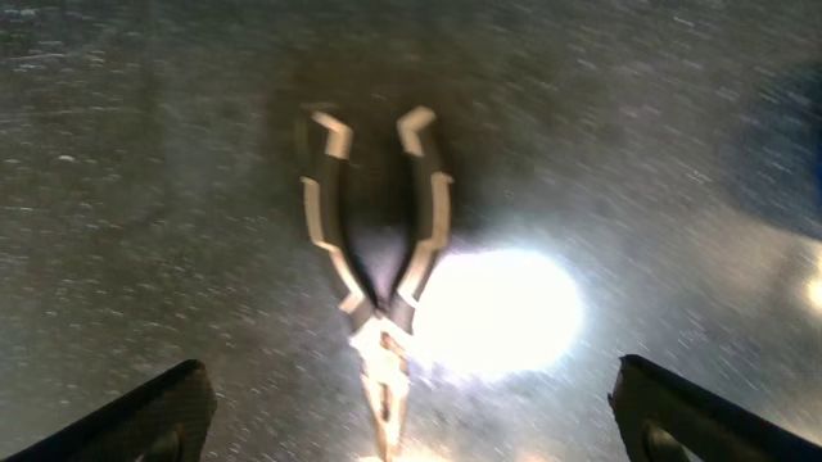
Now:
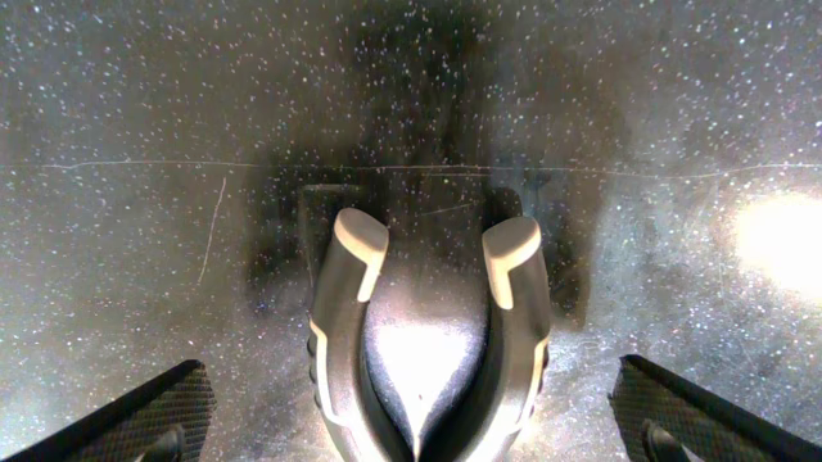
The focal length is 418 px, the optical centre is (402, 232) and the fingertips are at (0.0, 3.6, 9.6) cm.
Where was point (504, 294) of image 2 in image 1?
[415, 146]
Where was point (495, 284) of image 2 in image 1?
[410, 141]
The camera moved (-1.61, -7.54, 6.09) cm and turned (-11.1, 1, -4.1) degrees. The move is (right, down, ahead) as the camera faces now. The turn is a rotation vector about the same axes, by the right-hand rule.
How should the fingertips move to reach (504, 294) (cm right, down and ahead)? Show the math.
Same point in image 1: (415, 146)
Lens distortion: small
Without the rotation = (415, 146) rotated by (11.1, -1, 4.1) degrees = (418, 58)
Disparity in y = 58 - 294 = -236 px
Pixels from centre = 58 - 232 = -174 px
Depth = (focal length * move down - pixels from centre * move ahead) / disparity = (418 * (-7.54) - (-174) * 6.09) / (-236) = (-3151.72 - (-1059.66)) / (-236) = -2092.06 / (-236) = 8.9 cm
Right of the camera = (x - centre x) * depth / focal length = (504 - 402) * 8.9 / 418 = 2.2 cm
Down from the camera = (y - centre y) * depth / focal length = (294 - 232) * 8.9 / 418 = 1.3 cm
From the fingertips = (right, down, depth) - fingertips = (2.2, 1.3, 8.9) - (0.0, 3.6, 9.6) = (2.2, -2.3, -0.7) cm
Would closing now pinch that exact spot? no
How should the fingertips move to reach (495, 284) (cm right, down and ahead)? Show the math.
Same point in image 1: (410, 141)
Lens distortion: small
Without the rotation = (410, 141) rotated by (11.1, -1, 4.1) degrees = (413, 52)
Disparity in y = 52 - 284 = -232 px
Pixels from centre = 52 - 232 = -180 px
Depth = (focal length * move down - pixels from centre * move ahead) / disparity = (418 * (-7.54) - (-180) * 6.09) / (-232) = (-3151.72 - (-1096.2)) / (-232) = -2055.52 / (-232) = 8.9 cm
Right of the camera = (x - centre x) * depth / focal length = (495 - 402) * 8.9 / 418 = 2.0 cm
Down from the camera = (y - centre y) * depth / focal length = (284 - 232) * 8.9 / 418 = 1.1 cm
From the fingertips = (right, down, depth) - fingertips = (2.0, 1.1, 8.9) - (0.0, 3.6, 9.6) = (2.0, -2.5, -0.7) cm
Would closing now pinch that exact spot? no
